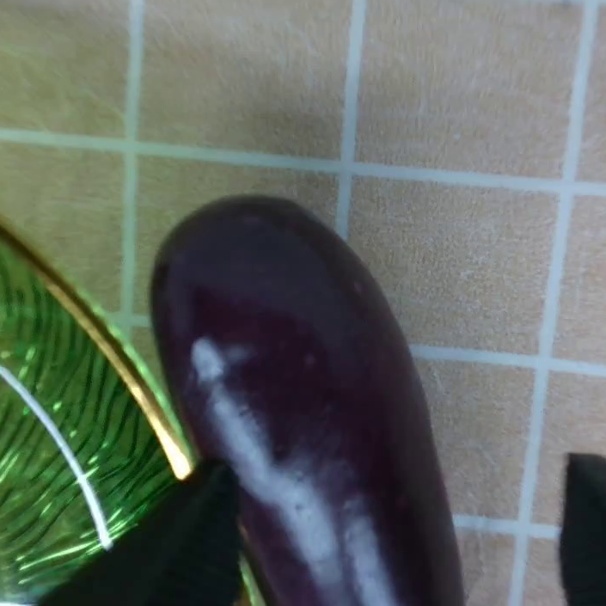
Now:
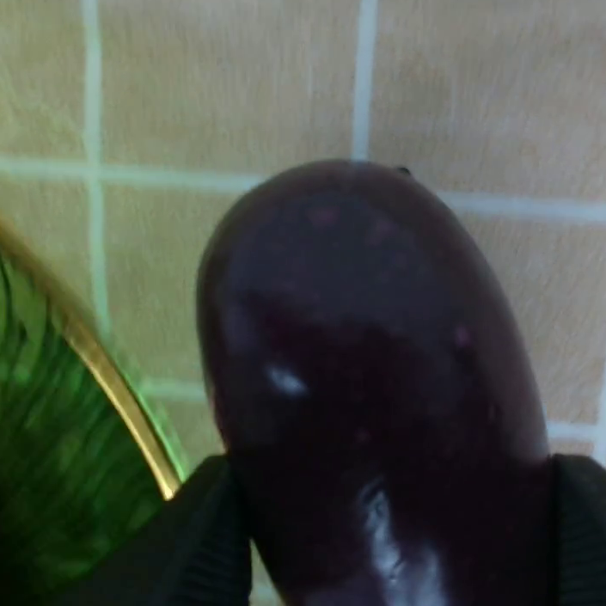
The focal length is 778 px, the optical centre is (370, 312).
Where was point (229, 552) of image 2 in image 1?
on the gripper
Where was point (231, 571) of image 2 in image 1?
on the gripper
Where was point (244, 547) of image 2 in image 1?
on the gripper
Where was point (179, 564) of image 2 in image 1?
on the gripper
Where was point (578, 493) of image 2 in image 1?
on the gripper
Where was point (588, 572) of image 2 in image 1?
on the gripper
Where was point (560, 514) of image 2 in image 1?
on the gripper
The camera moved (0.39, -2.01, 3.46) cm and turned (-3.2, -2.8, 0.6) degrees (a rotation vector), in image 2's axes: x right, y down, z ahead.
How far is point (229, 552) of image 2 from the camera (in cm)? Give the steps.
In image 1: it moves with the camera, so can't triangulate
Depth by eye ≈ 10.4 cm
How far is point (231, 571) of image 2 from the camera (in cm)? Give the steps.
In image 1: it moves with the camera, so can't triangulate
Depth by eye ≈ 10.5 cm
